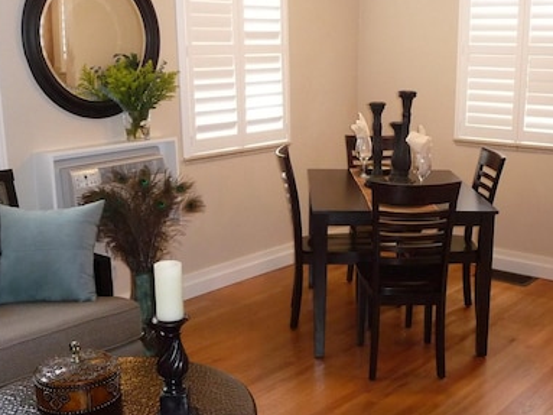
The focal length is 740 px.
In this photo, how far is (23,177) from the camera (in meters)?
3.87

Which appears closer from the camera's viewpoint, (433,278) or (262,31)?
(433,278)

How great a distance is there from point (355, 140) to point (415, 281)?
1574 mm

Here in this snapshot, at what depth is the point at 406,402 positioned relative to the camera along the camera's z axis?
3275 mm

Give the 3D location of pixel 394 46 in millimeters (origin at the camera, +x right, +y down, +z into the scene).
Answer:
(893, -1207, 5544)

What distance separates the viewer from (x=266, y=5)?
196 inches

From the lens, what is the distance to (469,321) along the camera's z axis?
4.21 meters

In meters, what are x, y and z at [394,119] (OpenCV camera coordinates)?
(0.90, -0.67, 5.59)

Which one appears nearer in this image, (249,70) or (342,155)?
(249,70)

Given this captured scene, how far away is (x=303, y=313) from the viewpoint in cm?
447

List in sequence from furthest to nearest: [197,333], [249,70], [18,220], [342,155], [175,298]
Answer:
[342,155]
[249,70]
[197,333]
[18,220]
[175,298]

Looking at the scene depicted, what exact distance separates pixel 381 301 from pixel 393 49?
2.68 meters

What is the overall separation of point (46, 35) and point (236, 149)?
1464 mm

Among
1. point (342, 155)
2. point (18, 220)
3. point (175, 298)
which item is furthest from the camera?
point (342, 155)

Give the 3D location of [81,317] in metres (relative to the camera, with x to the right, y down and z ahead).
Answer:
(-0.81, 0.46, 3.18)

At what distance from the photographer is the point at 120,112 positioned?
168 inches

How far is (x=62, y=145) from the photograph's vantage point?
4021mm

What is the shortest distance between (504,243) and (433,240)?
2.00 m

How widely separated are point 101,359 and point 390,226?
154 centimetres

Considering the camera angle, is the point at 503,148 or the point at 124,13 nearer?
the point at 124,13

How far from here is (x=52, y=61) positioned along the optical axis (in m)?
3.92

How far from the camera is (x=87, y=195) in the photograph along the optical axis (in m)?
3.60

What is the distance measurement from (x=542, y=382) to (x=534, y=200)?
1.87 metres
